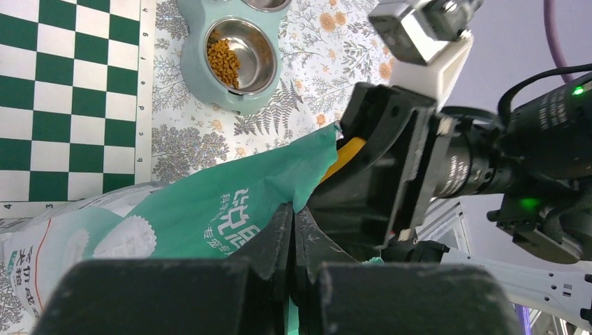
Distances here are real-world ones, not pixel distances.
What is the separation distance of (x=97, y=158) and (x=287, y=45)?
1.229 ft

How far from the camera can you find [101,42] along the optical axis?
0.41 meters

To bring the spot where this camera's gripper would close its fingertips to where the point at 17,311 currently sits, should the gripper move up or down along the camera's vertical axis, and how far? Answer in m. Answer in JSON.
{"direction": "down", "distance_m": 0.144}

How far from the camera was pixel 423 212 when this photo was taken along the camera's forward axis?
19.8cm

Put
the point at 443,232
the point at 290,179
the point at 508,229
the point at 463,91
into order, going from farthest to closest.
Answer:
the point at 443,232
the point at 463,91
the point at 508,229
the point at 290,179

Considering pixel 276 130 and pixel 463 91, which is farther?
pixel 463 91

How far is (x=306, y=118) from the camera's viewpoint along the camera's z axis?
579 mm

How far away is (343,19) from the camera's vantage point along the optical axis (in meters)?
0.65

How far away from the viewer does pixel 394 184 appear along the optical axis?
187mm

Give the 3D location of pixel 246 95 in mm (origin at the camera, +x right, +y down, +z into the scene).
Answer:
(-78, -115, 462)

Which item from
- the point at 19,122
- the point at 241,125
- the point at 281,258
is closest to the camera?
the point at 281,258

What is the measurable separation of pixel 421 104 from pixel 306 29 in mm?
496

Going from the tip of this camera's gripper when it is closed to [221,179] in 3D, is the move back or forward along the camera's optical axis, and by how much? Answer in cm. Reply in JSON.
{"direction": "forward", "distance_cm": 4.2}

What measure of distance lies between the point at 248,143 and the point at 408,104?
1.231 feet

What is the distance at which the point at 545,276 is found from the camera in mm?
417

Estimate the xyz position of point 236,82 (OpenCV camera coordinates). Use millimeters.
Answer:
(-99, -143, 485)

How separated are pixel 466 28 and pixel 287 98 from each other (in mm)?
408

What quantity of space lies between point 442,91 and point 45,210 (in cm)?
44.5

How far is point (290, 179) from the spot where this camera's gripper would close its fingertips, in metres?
0.01

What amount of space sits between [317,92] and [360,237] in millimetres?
444

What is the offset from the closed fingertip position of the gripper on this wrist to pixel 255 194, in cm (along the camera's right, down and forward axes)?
(-2.1, -0.6, 1.5)

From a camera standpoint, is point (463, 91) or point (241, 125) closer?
point (241, 125)

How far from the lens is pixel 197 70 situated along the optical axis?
1.429 feet

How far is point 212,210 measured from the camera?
181 mm

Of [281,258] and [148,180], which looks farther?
[148,180]

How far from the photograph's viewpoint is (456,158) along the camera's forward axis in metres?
0.20

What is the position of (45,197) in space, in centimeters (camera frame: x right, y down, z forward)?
(-30.8, 3.3, 36.2)
